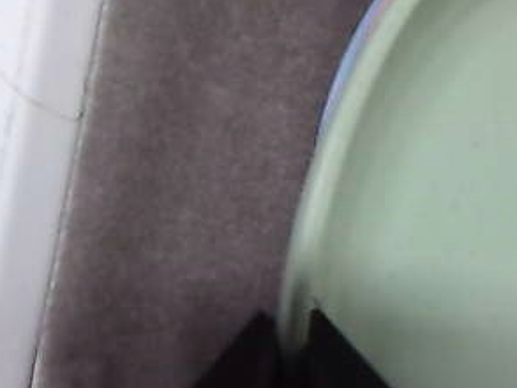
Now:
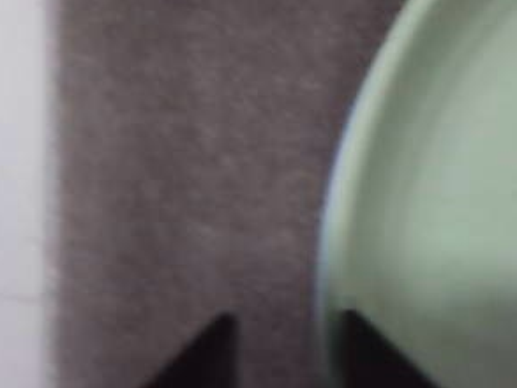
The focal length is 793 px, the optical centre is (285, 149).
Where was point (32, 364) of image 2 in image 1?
[62, 168]
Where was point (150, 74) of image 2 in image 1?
out of view
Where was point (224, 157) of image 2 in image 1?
[244, 35]
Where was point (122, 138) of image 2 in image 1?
[166, 1]
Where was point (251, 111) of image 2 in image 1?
[271, 3]
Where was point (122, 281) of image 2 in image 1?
[146, 116]
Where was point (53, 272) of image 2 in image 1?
[92, 98]
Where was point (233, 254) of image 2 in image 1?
[237, 114]
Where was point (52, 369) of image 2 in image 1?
[77, 176]
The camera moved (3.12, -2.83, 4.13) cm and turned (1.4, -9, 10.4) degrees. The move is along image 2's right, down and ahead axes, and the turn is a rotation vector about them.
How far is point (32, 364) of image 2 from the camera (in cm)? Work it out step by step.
In image 1: (62, 168)
Lens distortion: small
Without the rotation = (62, 168) rotated by (-1.4, 9, -10.4) degrees = (199, 214)
Shift in x = 199 - 32 = 167 px
Pixels from centre = 199 - 285 = -86 px
Depth = (focal length * move right - pixels from centre * move ahead) / shift = (793 * 3.12 - (-86) * 4.13) / 167 = (2474.16 - (-355.18)) / 167 = 2829.34 / 167 = 16.9 cm
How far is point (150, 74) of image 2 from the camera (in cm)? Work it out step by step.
In image 1: out of view, so can't triangulate
Depth ~ 17.4 cm
